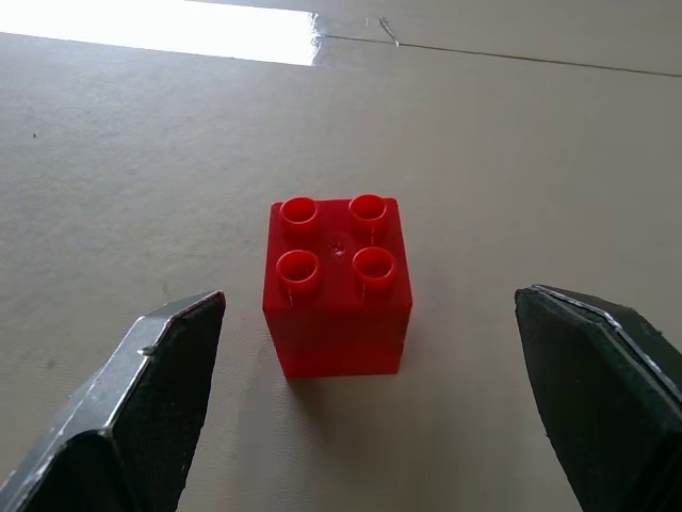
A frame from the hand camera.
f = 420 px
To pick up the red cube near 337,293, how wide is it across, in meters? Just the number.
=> 0.033
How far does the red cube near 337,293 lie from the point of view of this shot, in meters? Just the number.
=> 0.094
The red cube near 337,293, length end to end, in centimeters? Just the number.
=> 4.7
